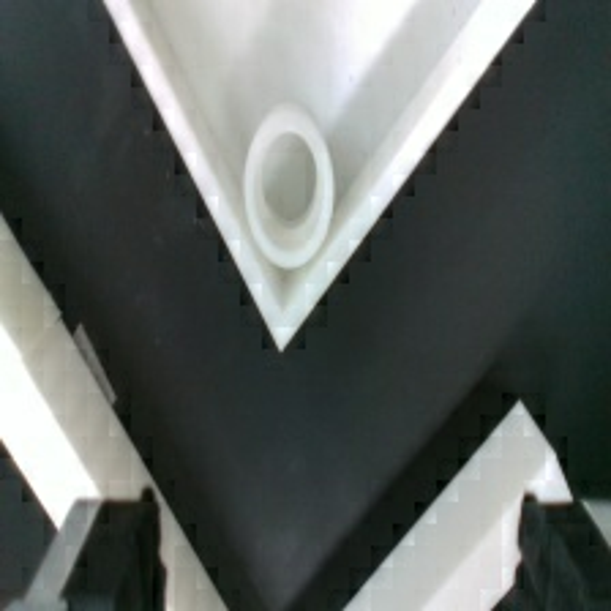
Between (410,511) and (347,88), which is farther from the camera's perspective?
(410,511)

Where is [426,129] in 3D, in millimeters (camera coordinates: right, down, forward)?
(41, -34, 152)

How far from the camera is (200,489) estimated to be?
8.18 inches

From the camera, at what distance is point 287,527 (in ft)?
0.699

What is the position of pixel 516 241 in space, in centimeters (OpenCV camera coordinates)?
(9.3, -1.5, 19.3)

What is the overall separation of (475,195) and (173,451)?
15.3cm

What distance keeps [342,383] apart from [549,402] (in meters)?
0.100

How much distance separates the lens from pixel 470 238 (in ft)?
0.631

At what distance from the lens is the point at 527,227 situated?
19.3 cm

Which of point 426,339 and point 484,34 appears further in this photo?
point 426,339

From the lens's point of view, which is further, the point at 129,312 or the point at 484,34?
the point at 129,312

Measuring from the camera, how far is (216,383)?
199mm

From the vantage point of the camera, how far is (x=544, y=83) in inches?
7.19

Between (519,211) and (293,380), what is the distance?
110 mm

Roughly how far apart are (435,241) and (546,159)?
0.168 ft

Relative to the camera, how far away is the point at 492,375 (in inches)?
8.02

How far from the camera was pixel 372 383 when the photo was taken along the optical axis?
202 millimetres

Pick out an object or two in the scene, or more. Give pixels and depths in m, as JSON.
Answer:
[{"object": "black table", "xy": [274, 454], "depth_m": 0.206}]
